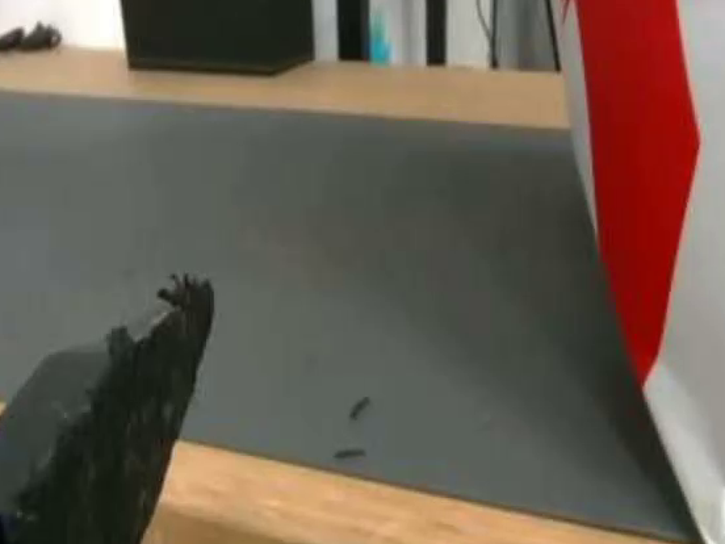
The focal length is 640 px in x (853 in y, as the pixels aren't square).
depth of the point at x=241, y=431: 241 millimetres.
closer: the dark mat at pixel x=192, y=225 or the point at x=451, y=1: The dark mat at pixel x=192, y=225.
3D dist the dark mat at pixel x=192, y=225 to the point at x=59, y=285: 79 millimetres.
which nearer the point at x=59, y=285 or the point at x=692, y=96: The point at x=692, y=96.
farther item, the point at x=105, y=393 vs the point at x=326, y=505: The point at x=326, y=505.
the point at x=363, y=216 camera range: 392 millimetres.
distance from the point at x=105, y=393 to the point at x=326, y=505: 128 millimetres.
